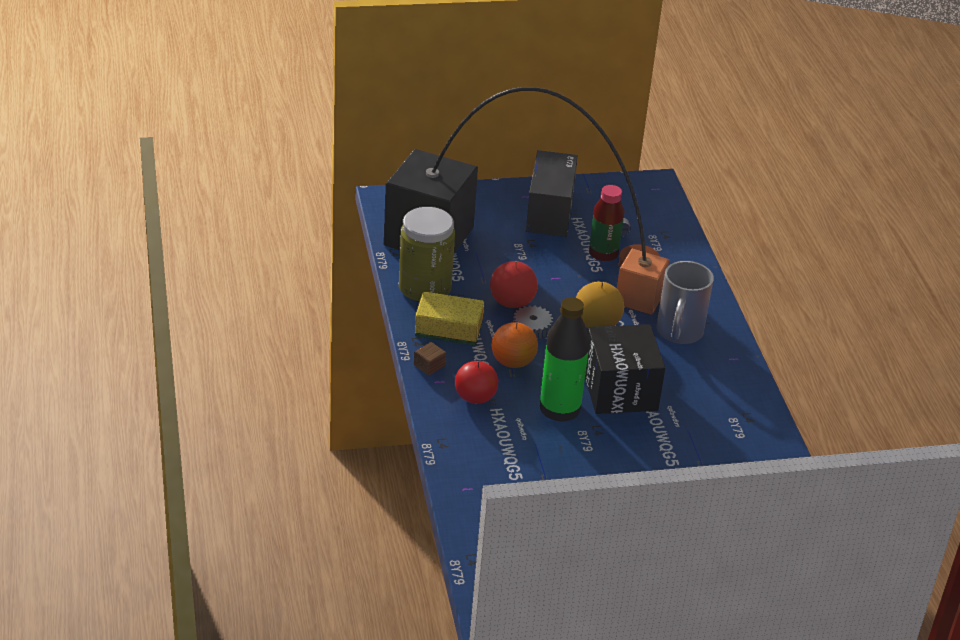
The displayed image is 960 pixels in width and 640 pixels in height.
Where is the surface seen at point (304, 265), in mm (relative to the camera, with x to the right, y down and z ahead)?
(-389, -121, 3968)

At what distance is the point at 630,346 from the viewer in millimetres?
2476

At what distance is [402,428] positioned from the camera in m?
3.507

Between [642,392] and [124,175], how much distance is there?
207.2 cm

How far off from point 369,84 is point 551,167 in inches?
15.01

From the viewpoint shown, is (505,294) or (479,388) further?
(505,294)

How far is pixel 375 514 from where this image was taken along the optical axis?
3.380m

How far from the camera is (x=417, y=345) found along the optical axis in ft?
8.444

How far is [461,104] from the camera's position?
305.8 cm

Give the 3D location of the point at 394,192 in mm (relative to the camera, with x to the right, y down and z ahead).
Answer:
(-128, -191, 2685)

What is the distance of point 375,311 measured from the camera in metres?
3.309

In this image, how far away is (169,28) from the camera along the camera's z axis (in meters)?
4.733

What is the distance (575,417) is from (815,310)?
5.284ft

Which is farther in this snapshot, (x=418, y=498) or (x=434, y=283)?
(x=418, y=498)

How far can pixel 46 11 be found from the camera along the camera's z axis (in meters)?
4.763

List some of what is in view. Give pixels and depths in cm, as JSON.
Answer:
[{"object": "box", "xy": [624, 369], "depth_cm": 243.7}, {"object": "bottle", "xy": [565, 363], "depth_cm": 240.0}]

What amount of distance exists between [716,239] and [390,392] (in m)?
1.055

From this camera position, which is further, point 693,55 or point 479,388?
point 693,55
